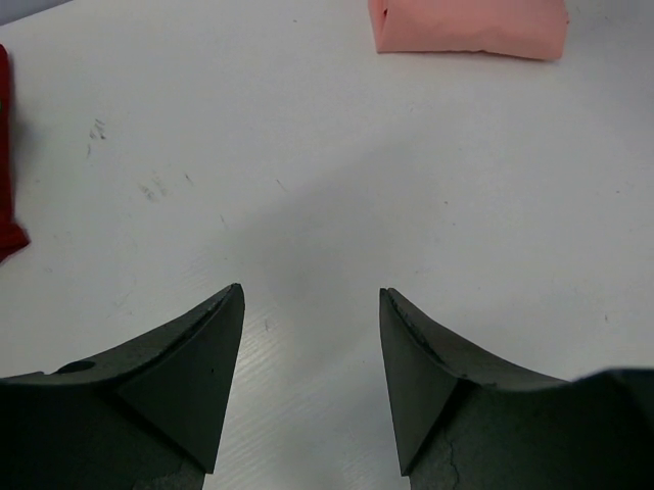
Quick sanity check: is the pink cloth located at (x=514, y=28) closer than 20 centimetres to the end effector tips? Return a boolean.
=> false
